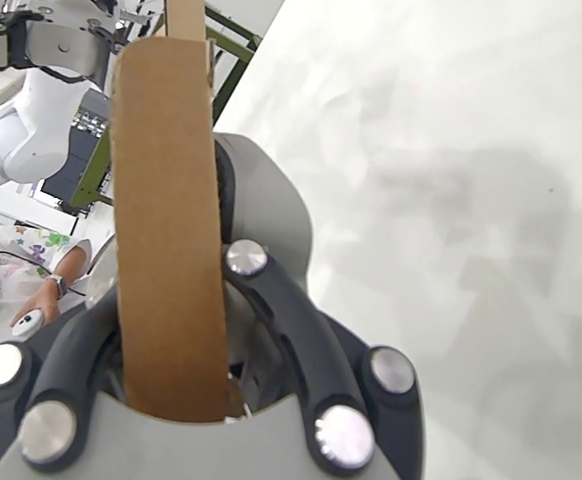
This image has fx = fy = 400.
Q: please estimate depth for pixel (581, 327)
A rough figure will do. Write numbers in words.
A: Eighteen centimetres.
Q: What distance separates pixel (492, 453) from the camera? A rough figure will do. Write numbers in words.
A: Twenty centimetres.
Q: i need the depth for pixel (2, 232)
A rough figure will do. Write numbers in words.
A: Ninety-five centimetres.
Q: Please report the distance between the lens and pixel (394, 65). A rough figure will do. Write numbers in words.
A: Thirty-four centimetres.
